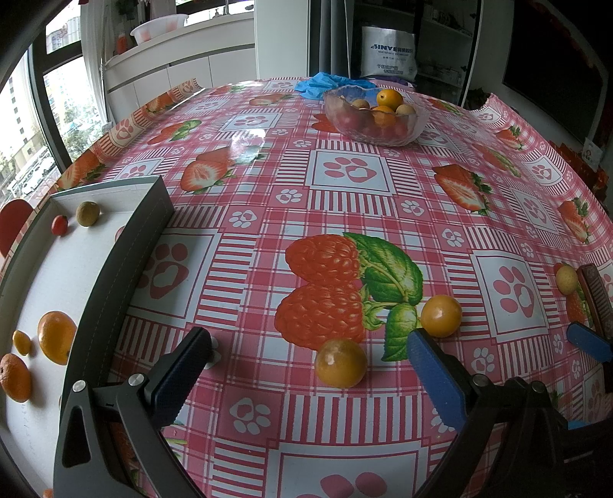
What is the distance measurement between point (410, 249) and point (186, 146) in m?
0.278

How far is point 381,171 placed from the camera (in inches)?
7.97

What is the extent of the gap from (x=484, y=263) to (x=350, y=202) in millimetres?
115

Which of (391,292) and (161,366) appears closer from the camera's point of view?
(161,366)

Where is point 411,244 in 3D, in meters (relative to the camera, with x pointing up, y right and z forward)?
(0.012, 0.070, 0.151)

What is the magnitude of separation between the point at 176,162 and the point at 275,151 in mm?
116

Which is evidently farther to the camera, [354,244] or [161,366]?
[354,244]

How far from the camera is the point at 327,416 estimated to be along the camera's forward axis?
9.1 cm

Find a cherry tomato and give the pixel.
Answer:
(59, 224)

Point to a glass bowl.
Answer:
(373,114)

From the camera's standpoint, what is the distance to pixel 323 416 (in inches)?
3.60

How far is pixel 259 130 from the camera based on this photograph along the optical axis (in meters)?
0.255

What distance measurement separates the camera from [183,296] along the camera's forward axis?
0.413 ft

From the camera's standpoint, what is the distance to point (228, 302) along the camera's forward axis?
4.89 inches

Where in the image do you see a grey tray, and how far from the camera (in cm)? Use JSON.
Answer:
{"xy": [130, 245], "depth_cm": 11.8}

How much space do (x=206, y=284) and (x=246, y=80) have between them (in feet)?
4.527

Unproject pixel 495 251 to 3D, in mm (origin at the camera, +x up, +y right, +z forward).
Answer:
(9, 150, 148)

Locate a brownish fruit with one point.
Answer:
(87, 214)

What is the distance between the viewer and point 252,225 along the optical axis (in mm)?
159

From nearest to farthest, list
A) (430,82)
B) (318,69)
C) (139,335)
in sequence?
(139,335)
(318,69)
(430,82)

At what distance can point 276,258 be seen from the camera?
0.142 meters
